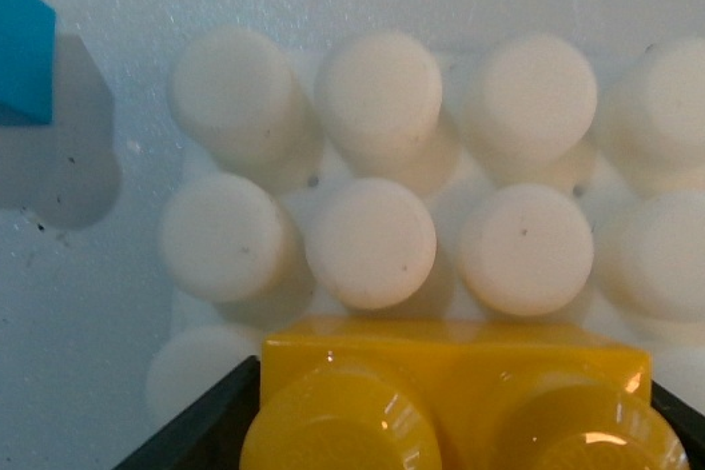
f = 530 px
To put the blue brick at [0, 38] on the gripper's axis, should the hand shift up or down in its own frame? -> up
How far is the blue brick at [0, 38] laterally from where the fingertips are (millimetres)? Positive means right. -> -89
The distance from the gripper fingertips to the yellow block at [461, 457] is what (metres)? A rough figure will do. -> 0.02
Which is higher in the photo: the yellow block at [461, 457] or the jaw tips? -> the jaw tips
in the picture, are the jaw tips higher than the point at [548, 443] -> yes
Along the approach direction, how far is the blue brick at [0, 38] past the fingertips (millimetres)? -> 42
